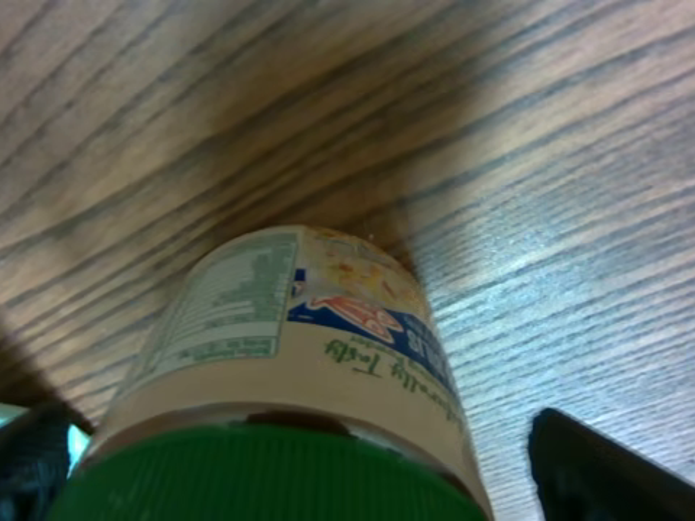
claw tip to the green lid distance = 49 mm.
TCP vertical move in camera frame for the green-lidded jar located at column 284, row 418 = Up.
